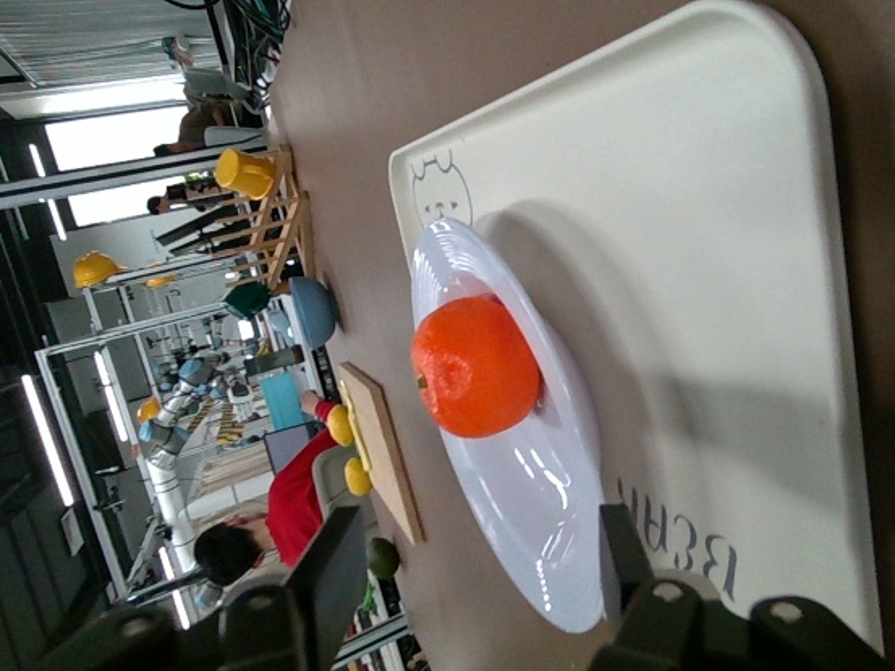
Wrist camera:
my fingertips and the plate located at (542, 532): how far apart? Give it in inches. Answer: Roughly 7.6 inches.
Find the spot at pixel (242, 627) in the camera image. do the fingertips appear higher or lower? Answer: Higher.
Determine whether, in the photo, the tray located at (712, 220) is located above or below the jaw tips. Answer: Above.
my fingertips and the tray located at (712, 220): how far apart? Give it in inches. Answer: Roughly 4.4 inches.
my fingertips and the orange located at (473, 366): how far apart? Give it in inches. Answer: Roughly 5.5 inches.
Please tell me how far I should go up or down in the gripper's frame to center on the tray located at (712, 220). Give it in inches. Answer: 3.2 inches up.
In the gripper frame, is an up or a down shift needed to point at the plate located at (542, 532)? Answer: Down.
